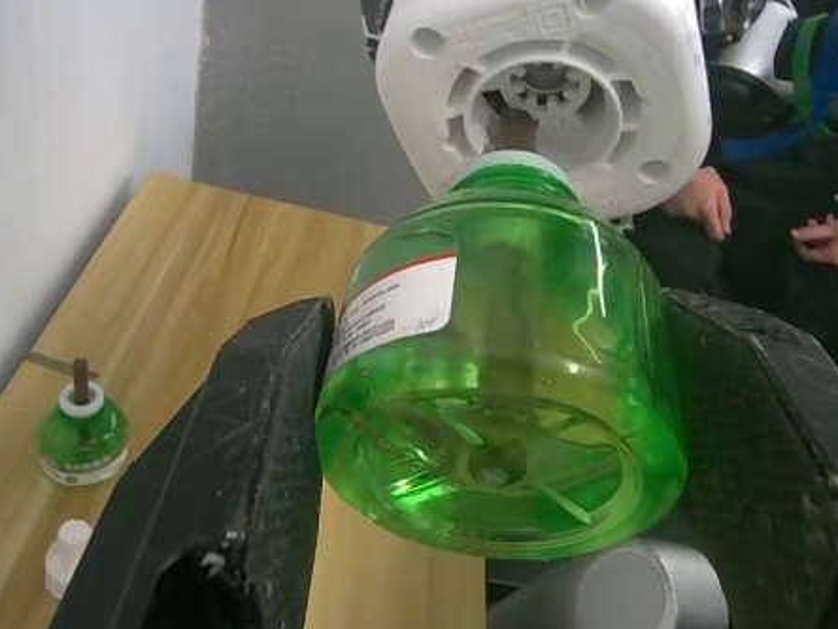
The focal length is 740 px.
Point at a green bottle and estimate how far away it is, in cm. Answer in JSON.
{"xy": [497, 418], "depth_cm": 7.8}
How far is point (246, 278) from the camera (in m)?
0.54
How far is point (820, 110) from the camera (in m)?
0.30
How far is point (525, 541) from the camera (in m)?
0.09
